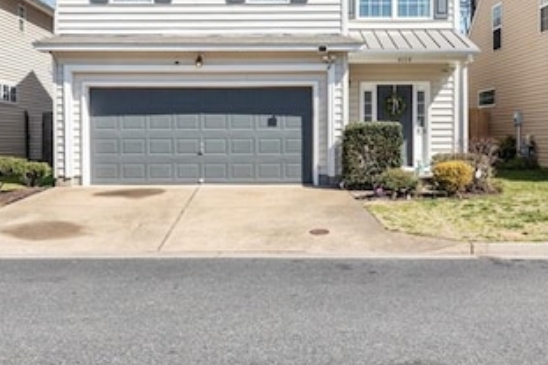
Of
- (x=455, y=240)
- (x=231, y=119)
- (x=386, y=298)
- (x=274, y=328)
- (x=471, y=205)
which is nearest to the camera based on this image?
(x=274, y=328)

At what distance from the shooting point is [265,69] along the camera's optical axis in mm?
14892

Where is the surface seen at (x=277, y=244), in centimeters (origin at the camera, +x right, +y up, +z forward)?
(5, -88, 957)

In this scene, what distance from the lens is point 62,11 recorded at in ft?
49.7

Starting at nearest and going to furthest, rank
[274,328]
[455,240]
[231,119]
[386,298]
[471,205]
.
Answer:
[274,328] → [386,298] → [455,240] → [471,205] → [231,119]

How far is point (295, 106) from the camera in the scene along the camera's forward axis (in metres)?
15.2

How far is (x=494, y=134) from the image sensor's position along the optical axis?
23.0 meters

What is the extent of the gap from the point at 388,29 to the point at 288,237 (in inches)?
358

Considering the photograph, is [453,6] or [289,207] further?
[453,6]

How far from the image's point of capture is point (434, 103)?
57.5 ft

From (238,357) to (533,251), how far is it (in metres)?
5.57

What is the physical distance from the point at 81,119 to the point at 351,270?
355 inches

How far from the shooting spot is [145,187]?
14.6 metres

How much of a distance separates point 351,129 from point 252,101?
99.9 inches

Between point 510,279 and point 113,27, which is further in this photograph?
point 113,27

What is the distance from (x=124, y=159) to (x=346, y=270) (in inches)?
331

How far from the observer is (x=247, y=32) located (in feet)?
50.0

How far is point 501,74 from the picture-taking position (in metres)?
22.5

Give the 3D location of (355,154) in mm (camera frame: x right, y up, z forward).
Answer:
(1727, 616, 14084)

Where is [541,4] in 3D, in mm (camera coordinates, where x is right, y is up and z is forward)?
(7967, 5311, 19450)

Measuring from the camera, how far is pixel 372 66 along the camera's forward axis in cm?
1702

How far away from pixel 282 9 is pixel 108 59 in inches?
165

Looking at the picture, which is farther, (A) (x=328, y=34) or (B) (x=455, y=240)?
(A) (x=328, y=34)
